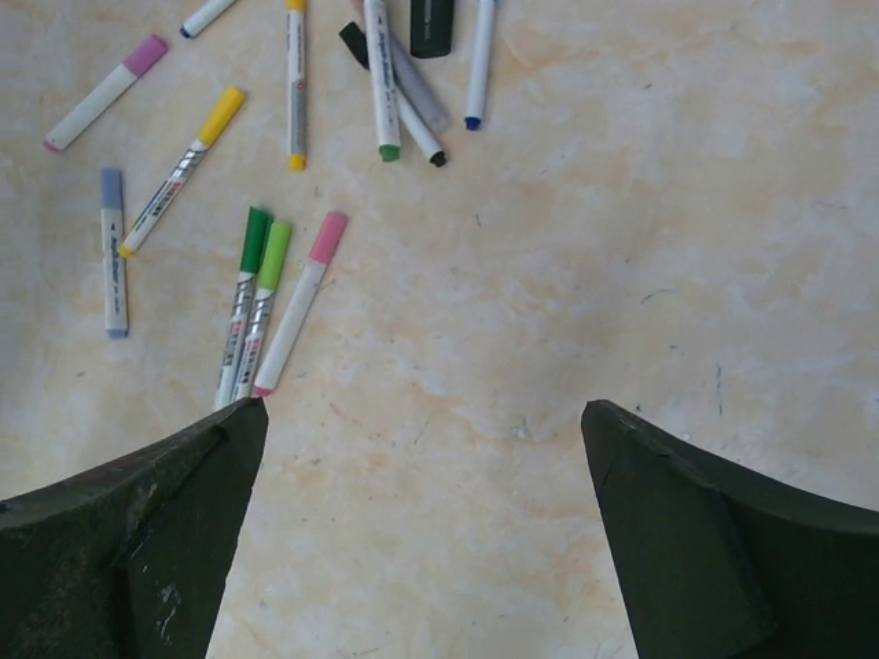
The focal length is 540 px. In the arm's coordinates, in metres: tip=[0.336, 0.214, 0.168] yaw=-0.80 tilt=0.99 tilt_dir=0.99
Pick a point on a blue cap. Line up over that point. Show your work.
Blue cap: at (111, 177)
Going straight down, the gripper lands at: (516, 392)
Offset right in the picture ~ -0.288 m
Offset up in the picture ~ 0.150 m
Picture right, in the arm's axes = (cos(yaw), sin(yaw)) = (cos(-0.80), sin(-0.80)) = (0.697, -0.717)
Picture up, in the arm's axes = (-sin(yaw), cos(yaw)) = (0.717, 0.697)
Move = offset right * picture right + offset up * picture up = -0.288 * (0.697, -0.717) + 0.150 * (0.717, 0.697) = (-0.093, 0.311) m
Goal = tip + move = (0.336, 0.214) + (-0.093, 0.311) = (0.243, 0.525) m
Length of the move = sqrt((-0.093)**2 + 0.311**2) = 0.325 m
Lined up already (within 0.02 m)? 0.325 >= 0.02, so no
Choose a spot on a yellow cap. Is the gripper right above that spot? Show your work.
Yellow cap: at (234, 96)
Going straight down, the gripper lands at: (516, 392)
Offset right in the picture ~ -0.180 m
Offset up in the picture ~ 0.190 m
Picture right, in the arm's axes = (cos(yaw), sin(yaw)) = (cos(-0.80), sin(-0.80)) = (0.697, -0.717)
Picture up, in the arm's axes = (-sin(yaw), cos(yaw)) = (0.717, 0.697)
Move = offset right * picture right + offset up * picture up = -0.180 * (0.697, -0.717) + 0.190 * (0.717, 0.697) = (0.011, 0.261) m
Goal = tip + move = (0.336, 0.214) + (0.011, 0.261) = (0.347, 0.475) m
Length of the move = sqrt(0.011**2 + 0.261**2) = 0.261 m
Lined up (within 0.02 m)? 0.261 >= 0.02, so no
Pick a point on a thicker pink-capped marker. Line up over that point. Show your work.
Thicker pink-capped marker: at (147, 54)
Going straight down, the gripper lands at: (516, 392)
Offset right in the picture ~ -0.254 m
Offset up in the picture ~ 0.232 m
Picture right, in the arm's axes = (cos(yaw), sin(yaw)) = (cos(-0.80), sin(-0.80)) = (0.697, -0.717)
Picture up, in the arm's axes = (-sin(yaw), cos(yaw)) = (0.717, 0.697)
Move = offset right * picture right + offset up * picture up = -0.254 * (0.697, -0.717) + 0.232 * (0.717, 0.697) = (-0.011, 0.344) m
Goal = tip + move = (0.336, 0.214) + (-0.011, 0.344) = (0.325, 0.558) m
Length of the move = sqrt((-0.011)**2 + 0.344**2) = 0.344 m
Lined up already (within 0.02 m)? 0.344 >= 0.02, so no
